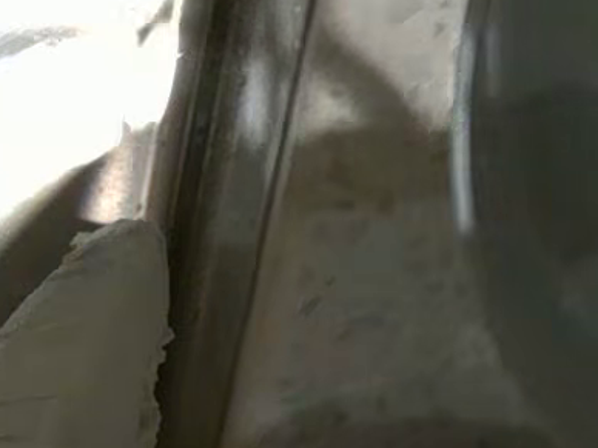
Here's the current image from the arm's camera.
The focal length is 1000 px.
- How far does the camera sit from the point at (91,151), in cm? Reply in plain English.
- Along the camera's viewing axis, the point at (91,151) is 35.4 centimetres out.
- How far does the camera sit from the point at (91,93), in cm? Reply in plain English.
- Along the camera's viewing axis, the point at (91,93) is 35.2 centimetres out.
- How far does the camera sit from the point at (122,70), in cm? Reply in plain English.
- Along the camera's viewing axis, the point at (122,70) is 35.1 centimetres out.
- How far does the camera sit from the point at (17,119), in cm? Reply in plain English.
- Along the camera's viewing axis, the point at (17,119) is 35.3 centimetres out.
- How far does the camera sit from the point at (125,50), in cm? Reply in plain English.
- Along the camera's viewing axis, the point at (125,50) is 35.0 centimetres out.
